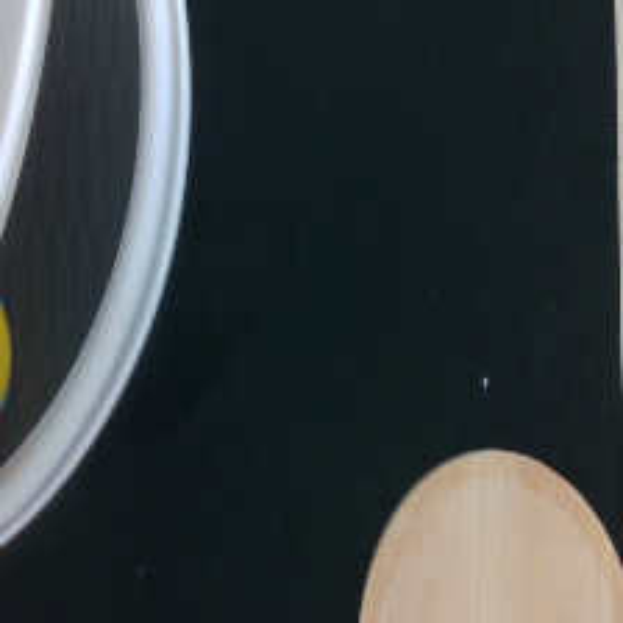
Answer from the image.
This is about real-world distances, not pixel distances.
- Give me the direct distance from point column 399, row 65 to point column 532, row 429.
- 5.0 in.
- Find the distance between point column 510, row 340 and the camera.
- 12.2 in.
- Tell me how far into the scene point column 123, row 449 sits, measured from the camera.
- 12.2 in.
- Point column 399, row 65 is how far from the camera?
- 12.4 in.
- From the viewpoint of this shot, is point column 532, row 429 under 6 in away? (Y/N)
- N.
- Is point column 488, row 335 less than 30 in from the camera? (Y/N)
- Y.
